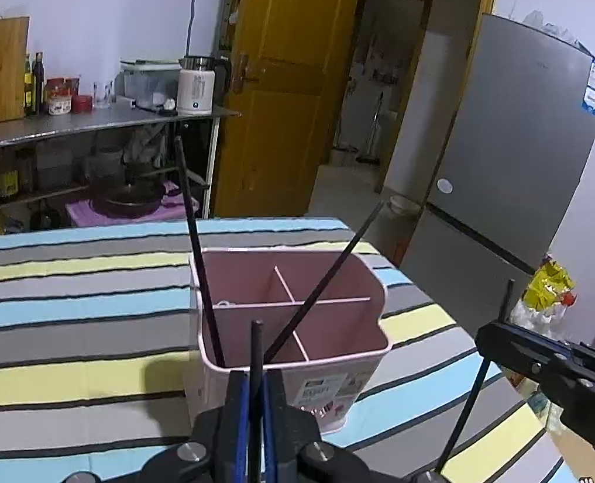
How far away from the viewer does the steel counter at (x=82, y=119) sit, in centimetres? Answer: 106.2 cm
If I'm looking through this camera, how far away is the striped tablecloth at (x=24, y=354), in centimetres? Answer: 27.0 cm
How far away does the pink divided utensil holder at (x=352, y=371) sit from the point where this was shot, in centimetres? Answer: 25.7 cm
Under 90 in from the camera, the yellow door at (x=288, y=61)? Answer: yes
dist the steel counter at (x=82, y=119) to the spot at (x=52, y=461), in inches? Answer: 47.4 in
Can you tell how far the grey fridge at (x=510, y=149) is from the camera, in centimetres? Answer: 101.8 cm
